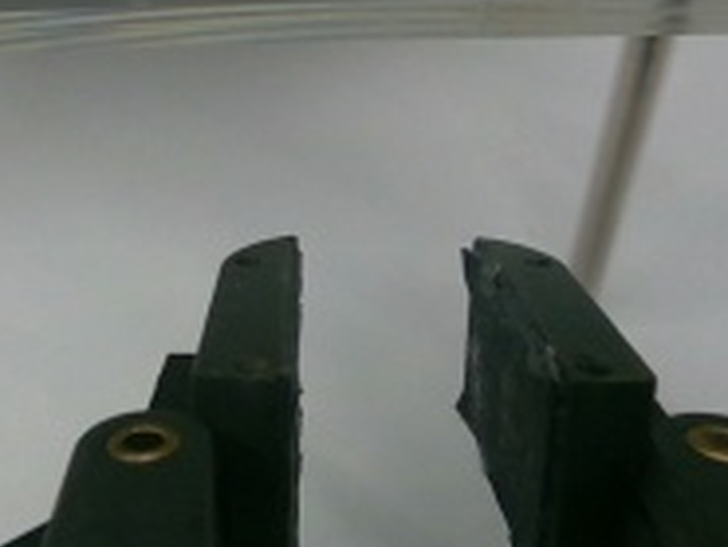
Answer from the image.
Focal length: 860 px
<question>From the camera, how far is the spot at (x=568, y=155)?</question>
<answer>I'd estimate 18 cm.</answer>
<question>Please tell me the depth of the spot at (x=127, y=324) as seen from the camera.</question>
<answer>I'd say 16 cm.</answer>
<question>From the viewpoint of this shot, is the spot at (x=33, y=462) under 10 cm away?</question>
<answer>No</answer>
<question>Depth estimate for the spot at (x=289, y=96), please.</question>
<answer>About 19 cm from the camera.</answer>
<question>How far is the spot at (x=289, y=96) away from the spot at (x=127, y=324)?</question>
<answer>The distance is about 7 cm.</answer>
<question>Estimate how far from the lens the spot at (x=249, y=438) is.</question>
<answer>About 7 cm.</answer>
